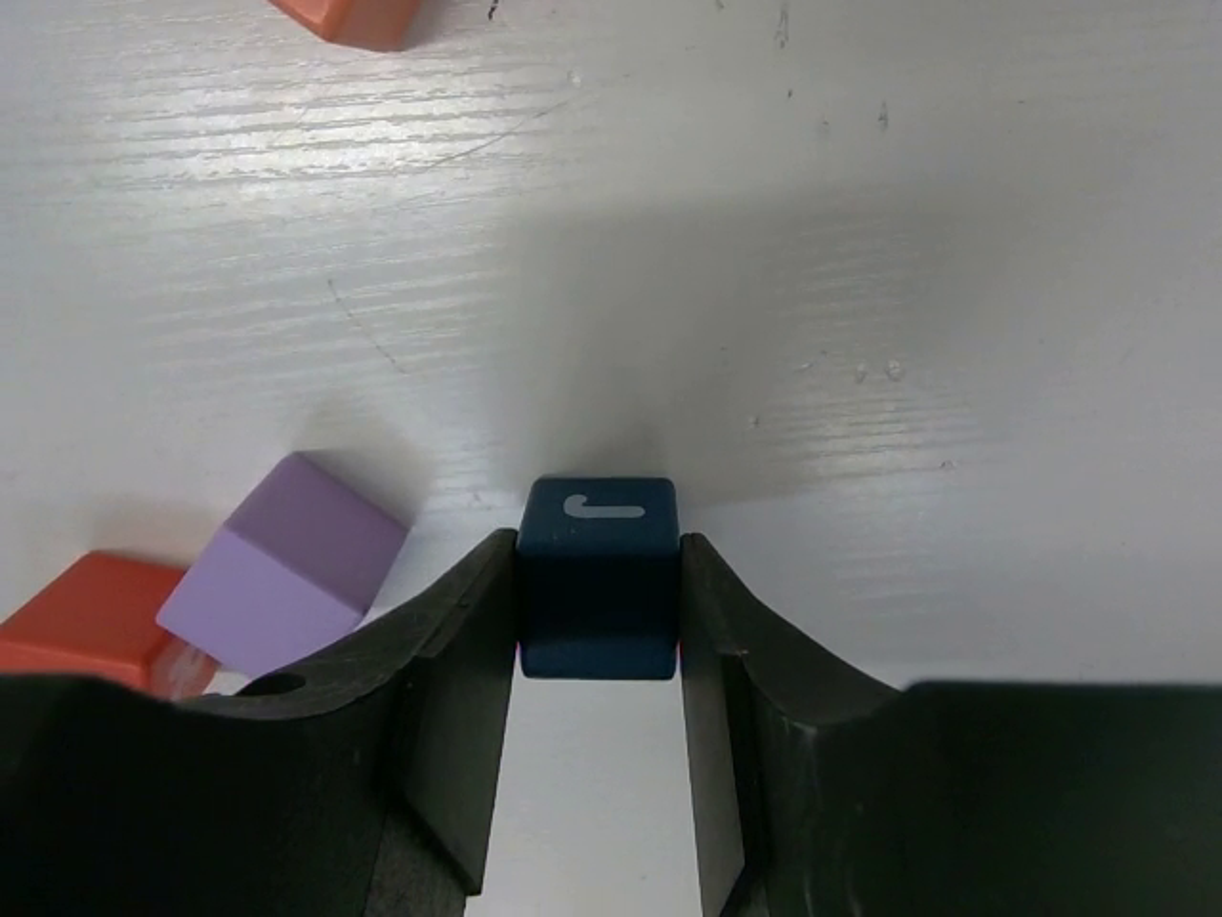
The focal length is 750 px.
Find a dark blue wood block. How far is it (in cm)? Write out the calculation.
Location: (596, 570)
Opposite edges: (597, 478), (597, 679)
Apparent span = 679 - 478 = 201 px
Real span: about 3.9 cm
Depth = focal length * real span / apparent span = 750 * 3.9 / 201 = 14.6 cm
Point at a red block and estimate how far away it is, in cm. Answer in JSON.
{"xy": [86, 619], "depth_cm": 15.0}
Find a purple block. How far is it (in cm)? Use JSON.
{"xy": [283, 562], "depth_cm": 13.3}
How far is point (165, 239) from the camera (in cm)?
13.6
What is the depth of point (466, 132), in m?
0.128
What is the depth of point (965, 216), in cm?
13.4
